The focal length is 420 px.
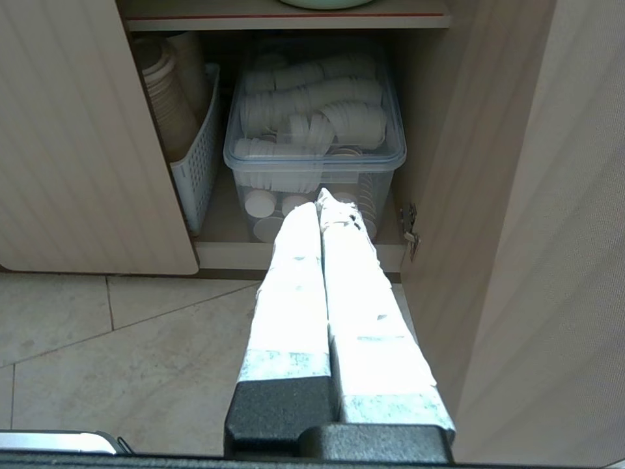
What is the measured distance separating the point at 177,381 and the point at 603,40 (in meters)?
0.754

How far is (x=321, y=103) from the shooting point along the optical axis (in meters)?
0.824

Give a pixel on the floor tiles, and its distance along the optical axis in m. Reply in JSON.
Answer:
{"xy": [30, 339], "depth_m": 0.792}

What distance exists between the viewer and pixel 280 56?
91.2 cm

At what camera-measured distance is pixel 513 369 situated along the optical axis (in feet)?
1.519

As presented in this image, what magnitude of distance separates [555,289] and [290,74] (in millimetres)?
675

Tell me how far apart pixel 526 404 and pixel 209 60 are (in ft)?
2.963

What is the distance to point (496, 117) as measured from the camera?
0.458 m

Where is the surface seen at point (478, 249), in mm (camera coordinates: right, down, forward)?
(200, 18, 520)

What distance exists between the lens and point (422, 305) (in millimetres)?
738

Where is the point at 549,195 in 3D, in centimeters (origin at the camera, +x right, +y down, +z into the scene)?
(20.9, -3.4, 38.1)

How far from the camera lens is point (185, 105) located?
75.8 cm

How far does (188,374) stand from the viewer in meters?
0.761

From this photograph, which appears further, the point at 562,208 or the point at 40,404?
the point at 40,404

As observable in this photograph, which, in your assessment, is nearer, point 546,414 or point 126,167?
point 546,414

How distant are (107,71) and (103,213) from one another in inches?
11.06

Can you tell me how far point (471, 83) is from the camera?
0.515 m

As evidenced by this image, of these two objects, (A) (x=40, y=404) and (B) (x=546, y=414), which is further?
(A) (x=40, y=404)
